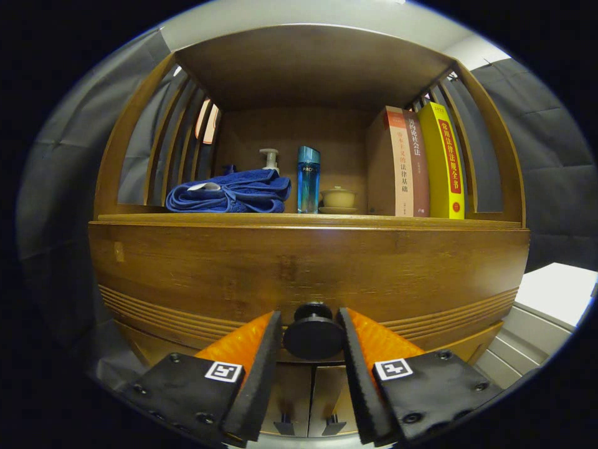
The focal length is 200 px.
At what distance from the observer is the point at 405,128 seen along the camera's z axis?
34.7cm

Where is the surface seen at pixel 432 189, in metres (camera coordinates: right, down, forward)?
(0.264, -0.082, 0.339)

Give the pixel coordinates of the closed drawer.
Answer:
(213, 269)

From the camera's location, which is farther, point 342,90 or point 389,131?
point 342,90

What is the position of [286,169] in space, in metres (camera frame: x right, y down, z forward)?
(-0.033, -0.167, 0.521)

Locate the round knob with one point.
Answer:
(313,337)

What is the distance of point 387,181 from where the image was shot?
0.39 meters

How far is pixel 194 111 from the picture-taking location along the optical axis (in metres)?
0.36

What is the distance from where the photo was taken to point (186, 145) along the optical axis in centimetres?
36.2

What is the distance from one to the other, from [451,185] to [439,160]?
0.06 metres

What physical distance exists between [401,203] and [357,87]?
1.390ft

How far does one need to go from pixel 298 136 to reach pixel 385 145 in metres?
0.23

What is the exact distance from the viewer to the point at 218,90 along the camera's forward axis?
1.424 ft

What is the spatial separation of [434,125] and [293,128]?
35.4 centimetres

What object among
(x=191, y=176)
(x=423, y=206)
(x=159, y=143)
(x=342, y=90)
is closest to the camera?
(x=159, y=143)

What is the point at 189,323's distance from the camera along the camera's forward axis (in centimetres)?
14.9

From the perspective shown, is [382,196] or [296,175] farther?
[296,175]

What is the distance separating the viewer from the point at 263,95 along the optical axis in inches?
18.75

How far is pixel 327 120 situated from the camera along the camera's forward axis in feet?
1.61
